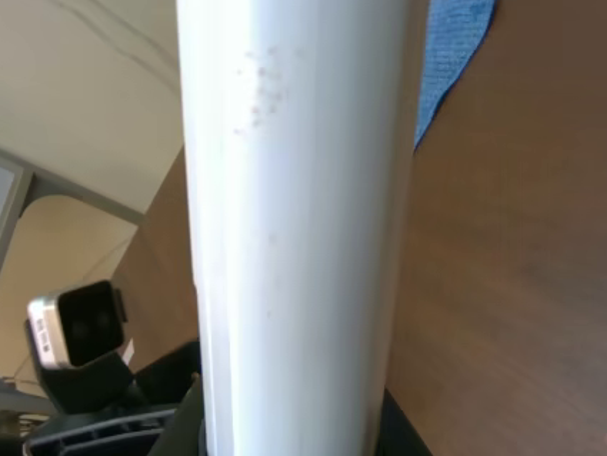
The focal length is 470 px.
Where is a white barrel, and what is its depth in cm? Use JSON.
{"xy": [293, 40], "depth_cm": 4.9}
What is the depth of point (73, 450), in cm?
20.3
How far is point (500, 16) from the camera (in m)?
0.431
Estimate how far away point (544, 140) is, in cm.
35.7
